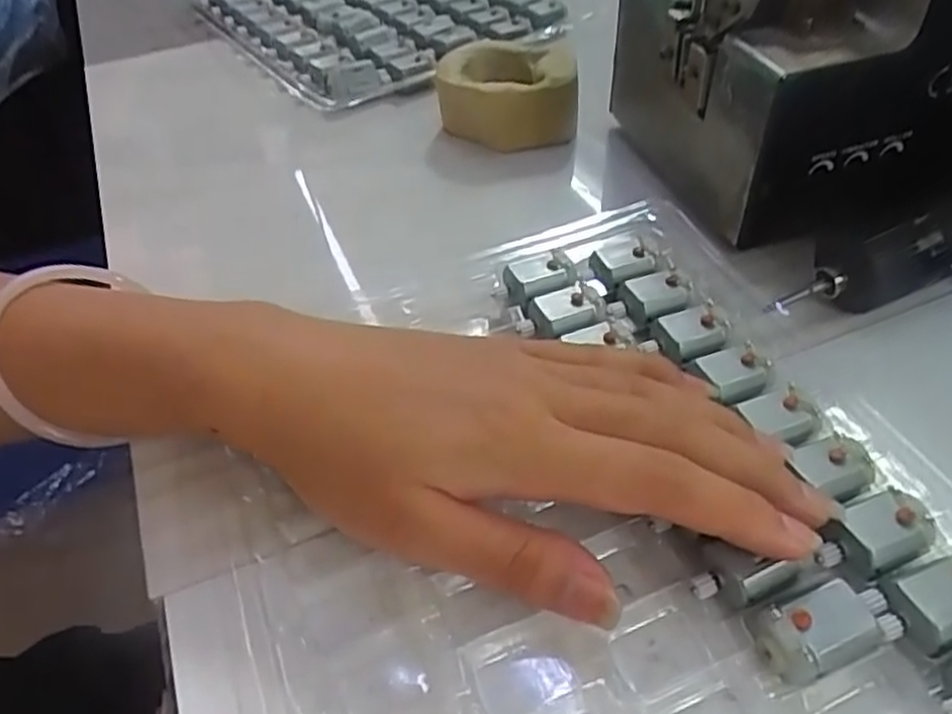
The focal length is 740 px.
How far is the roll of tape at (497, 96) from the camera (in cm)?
38.4
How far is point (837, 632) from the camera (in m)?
0.185
